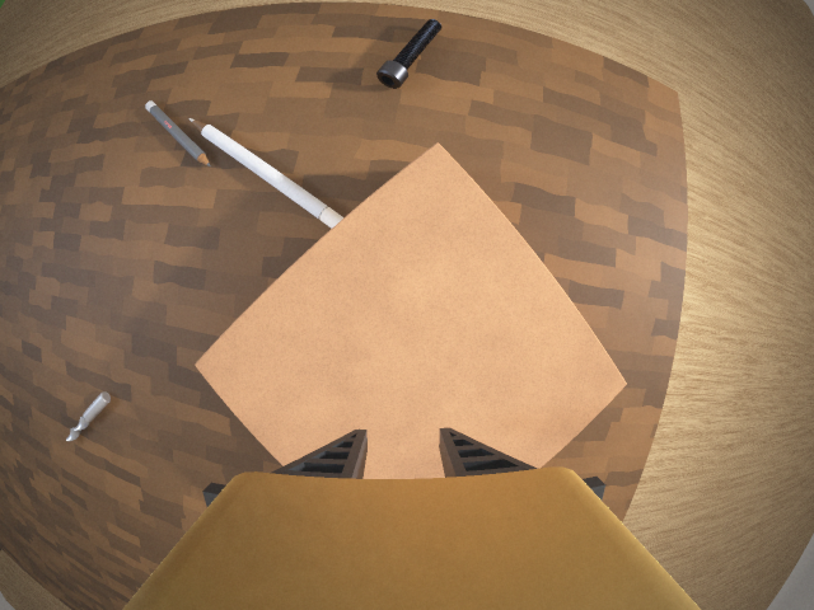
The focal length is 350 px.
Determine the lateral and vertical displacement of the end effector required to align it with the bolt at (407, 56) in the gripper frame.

0.3 centimeters to the right; 21.2 centimeters up.

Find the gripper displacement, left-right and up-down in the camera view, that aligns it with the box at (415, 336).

0.6 centimeters to the right; 3.6 centimeters up.

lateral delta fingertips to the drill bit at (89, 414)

26.1 centimeters to the left.

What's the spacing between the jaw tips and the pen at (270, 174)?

17.0 centimeters.

